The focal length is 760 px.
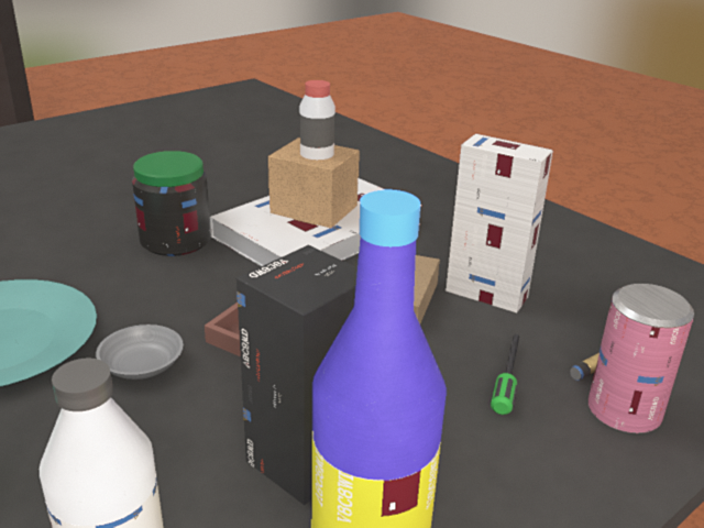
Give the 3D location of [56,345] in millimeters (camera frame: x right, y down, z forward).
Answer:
(-293, 81, 749)

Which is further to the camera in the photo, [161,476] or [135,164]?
[135,164]

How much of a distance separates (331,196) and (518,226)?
241mm

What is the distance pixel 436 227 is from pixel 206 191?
31.0 cm

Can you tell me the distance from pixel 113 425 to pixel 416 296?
438 mm

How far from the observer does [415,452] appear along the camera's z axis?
0.414m

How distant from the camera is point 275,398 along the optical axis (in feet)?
1.857

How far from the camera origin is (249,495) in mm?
601

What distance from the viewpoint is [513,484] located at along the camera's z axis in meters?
0.620

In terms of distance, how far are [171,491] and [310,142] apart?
0.469 metres

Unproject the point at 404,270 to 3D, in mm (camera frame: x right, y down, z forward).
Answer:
(26, 3, 381)

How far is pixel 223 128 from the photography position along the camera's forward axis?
133.8 centimetres

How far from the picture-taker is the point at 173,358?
0.737m

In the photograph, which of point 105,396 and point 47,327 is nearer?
point 105,396

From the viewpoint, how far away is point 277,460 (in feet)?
1.956

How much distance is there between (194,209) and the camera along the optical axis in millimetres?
911
